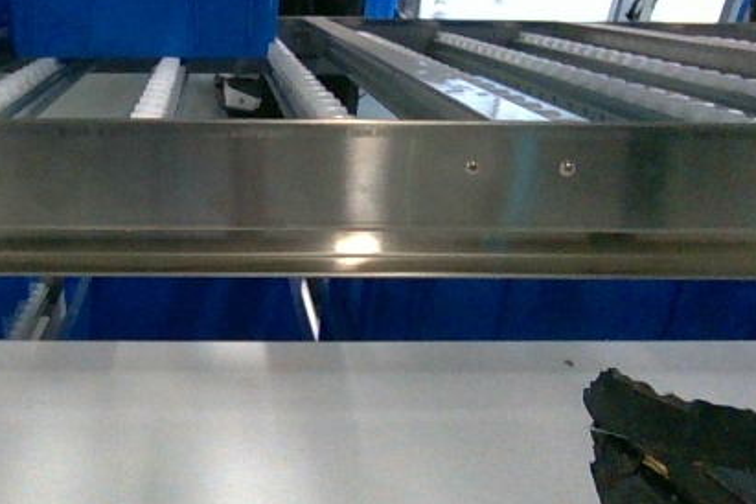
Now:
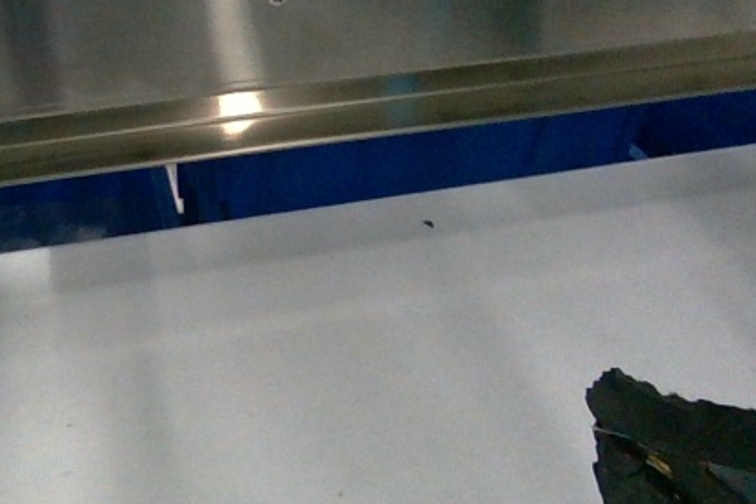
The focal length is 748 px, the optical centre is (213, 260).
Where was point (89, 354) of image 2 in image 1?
[296, 415]
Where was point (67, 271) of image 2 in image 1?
[278, 358]
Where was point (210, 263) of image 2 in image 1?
[389, 368]
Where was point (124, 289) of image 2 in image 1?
[322, 376]
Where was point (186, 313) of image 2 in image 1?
[371, 399]
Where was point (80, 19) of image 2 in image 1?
[338, 166]
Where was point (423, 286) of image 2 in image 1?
[565, 406]
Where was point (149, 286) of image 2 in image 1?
[342, 377]
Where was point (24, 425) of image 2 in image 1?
[249, 455]
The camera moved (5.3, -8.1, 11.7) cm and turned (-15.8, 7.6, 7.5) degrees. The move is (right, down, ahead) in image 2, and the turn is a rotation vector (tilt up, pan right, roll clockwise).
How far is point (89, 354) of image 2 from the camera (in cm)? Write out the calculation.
Match in image 1: (296, 415)
Lens distortion: small
With the camera's turn undone = (296, 415) rotated by (15.8, -7.6, -7.5) degrees = (201, 201)
Parallax in y = 201 − 354 = -153 px
Pixels from centre = 201 − 260 = -59 px
Depth = (focal length × move down − pixels from centre × move ahead) / parallax = (748 × (-8.1) − (-59) × 11.7) / (-153) = (-6058.8 − (-690.3)) / (-153) = -5368.5 / (-153) = 35.1 cm
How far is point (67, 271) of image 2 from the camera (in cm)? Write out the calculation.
Match in image 1: (278, 358)
Lens distortion: small
With the camera's turn undone = (278, 358) rotated by (15.8, -7.6, -7.5) degrees = (177, 148)
Parallax in y = 148 − 271 = -123 px
Pixels from centre = 148 − 260 = -112 px
Depth = (focal length × move down − pixels from centre × move ahead) / parallax = (748 × (-8.1) − (-112) × 11.7) / (-123) = (-6058.8 − (-1310.4)) / (-123) = -4748.4 / (-123) = 38.6 cm
